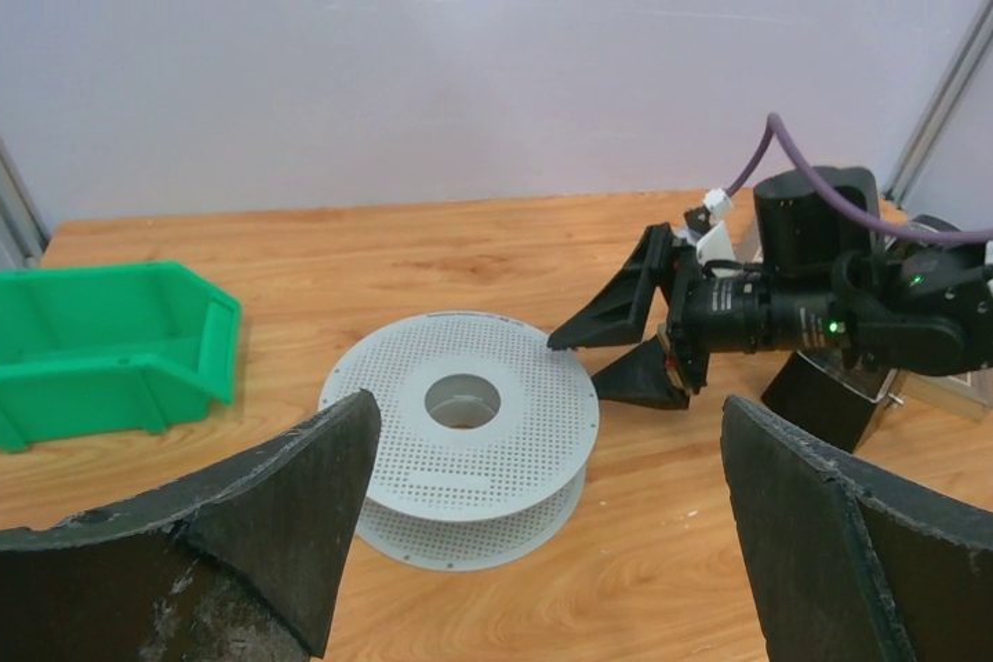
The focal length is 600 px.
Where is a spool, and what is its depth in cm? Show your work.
Pixel: (488, 406)
Edge pixels: (432, 314), (505, 561)
Apparent size = √((505 − 432)² + (561 − 314)²) = 258 px
Actual size ≈ 20.2 cm
Distance = focal length × actual size ÷ apparent size = 600 × 20.2 ÷ 258 = 47.0 cm
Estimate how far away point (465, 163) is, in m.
0.742
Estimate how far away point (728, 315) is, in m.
0.408
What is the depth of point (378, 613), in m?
0.375
